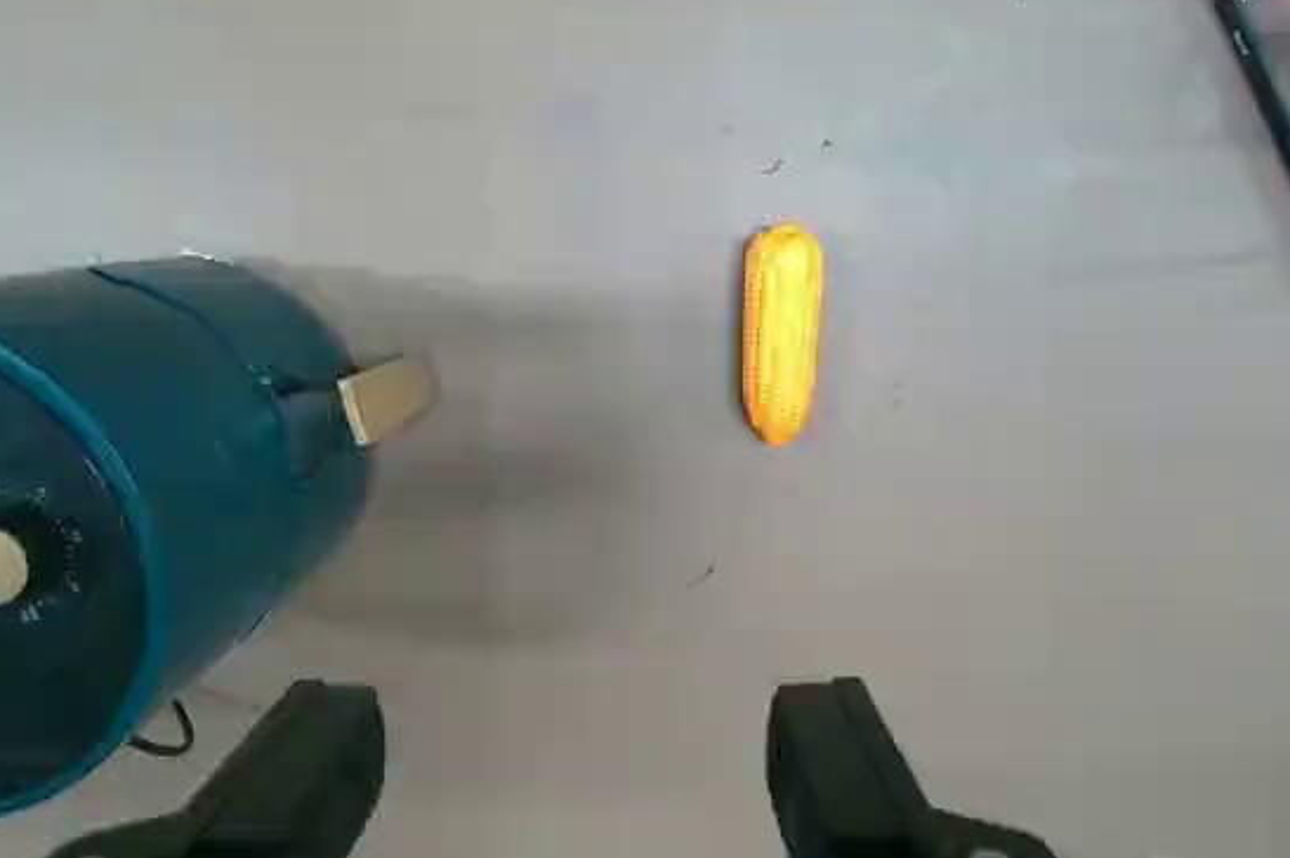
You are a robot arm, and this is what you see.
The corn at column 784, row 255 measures 0.04 metres across.
